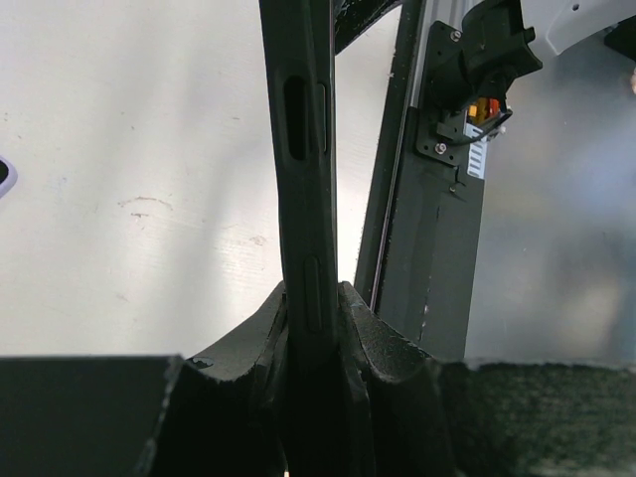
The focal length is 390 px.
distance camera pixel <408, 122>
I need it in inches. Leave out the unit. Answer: 19
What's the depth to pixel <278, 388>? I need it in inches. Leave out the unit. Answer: 3
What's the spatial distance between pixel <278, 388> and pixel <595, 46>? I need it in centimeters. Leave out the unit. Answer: 83
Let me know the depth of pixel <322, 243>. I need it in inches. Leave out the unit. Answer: 4
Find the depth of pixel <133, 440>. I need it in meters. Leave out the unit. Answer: 0.03
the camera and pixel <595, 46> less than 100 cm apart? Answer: Yes.
